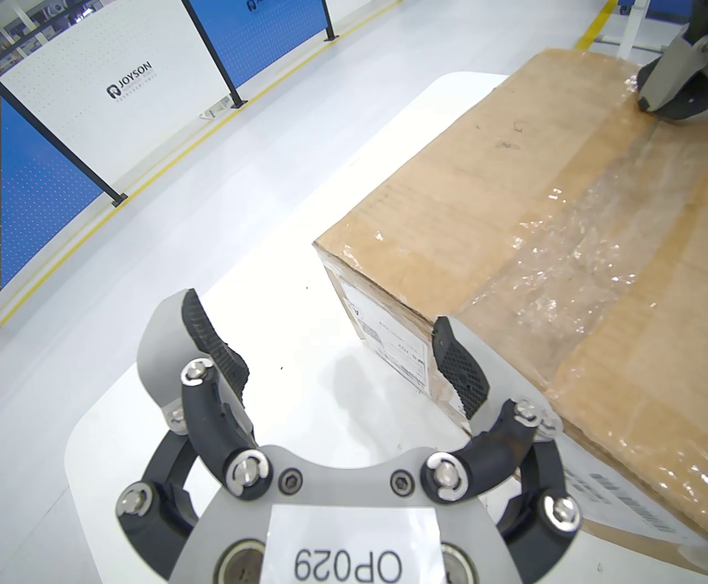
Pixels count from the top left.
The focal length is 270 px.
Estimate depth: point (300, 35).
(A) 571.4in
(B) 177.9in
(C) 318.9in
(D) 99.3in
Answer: (D)
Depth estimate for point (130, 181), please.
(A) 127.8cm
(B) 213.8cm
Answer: (B)
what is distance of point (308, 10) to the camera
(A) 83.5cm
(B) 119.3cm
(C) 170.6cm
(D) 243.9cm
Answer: (D)
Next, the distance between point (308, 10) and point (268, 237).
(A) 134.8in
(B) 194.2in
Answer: (A)
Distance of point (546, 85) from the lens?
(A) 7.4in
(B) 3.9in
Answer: (A)
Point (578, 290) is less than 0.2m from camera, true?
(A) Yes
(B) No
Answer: (A)
